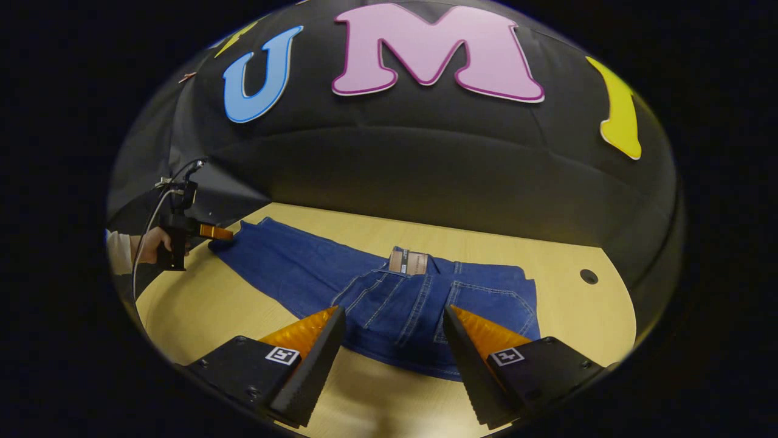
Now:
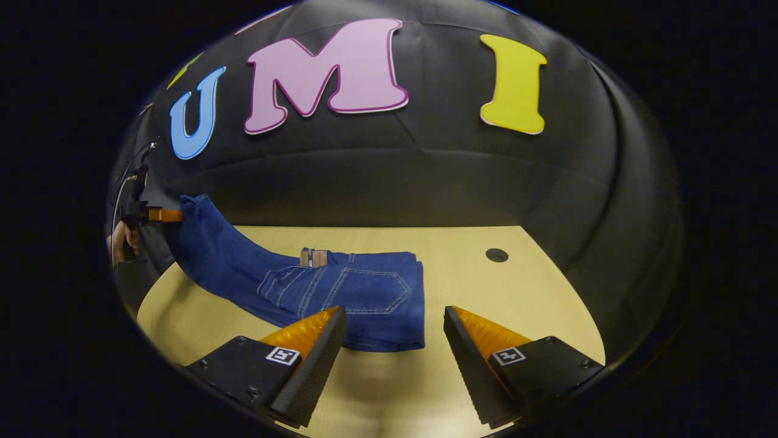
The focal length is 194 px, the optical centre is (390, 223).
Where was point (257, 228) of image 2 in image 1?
[319, 211]
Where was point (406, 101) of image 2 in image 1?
[542, 97]
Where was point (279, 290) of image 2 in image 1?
[372, 307]
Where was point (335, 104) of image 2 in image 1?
[464, 80]
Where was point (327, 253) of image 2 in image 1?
[427, 258]
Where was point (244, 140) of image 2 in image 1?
[329, 104]
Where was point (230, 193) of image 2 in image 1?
[296, 166]
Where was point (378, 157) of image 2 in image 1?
[505, 151]
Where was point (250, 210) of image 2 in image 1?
[319, 190]
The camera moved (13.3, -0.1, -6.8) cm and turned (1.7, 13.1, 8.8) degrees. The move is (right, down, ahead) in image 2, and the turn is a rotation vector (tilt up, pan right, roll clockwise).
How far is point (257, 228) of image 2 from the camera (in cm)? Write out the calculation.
Same point in image 1: (319, 211)
Lens distortion: too large to triangulate
Depth ≈ 53.3 cm
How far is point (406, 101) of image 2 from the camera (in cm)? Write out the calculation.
Same point in image 1: (542, 97)
Lens distortion: too large to triangulate
Depth ≈ 30.0 cm
